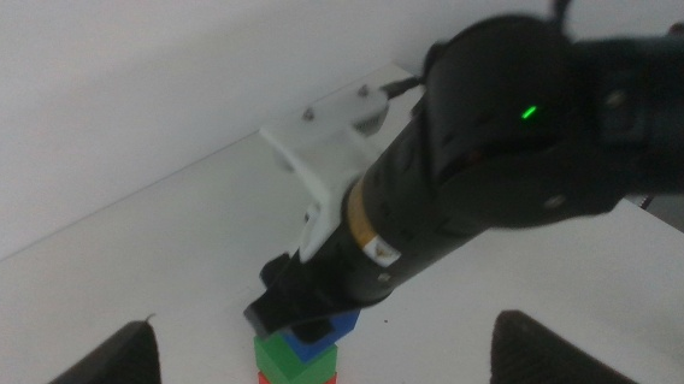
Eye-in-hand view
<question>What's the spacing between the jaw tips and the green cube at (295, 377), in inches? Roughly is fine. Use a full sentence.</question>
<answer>The distance from the fingertips to the green cube at (295, 377) is 12 inches.</answer>
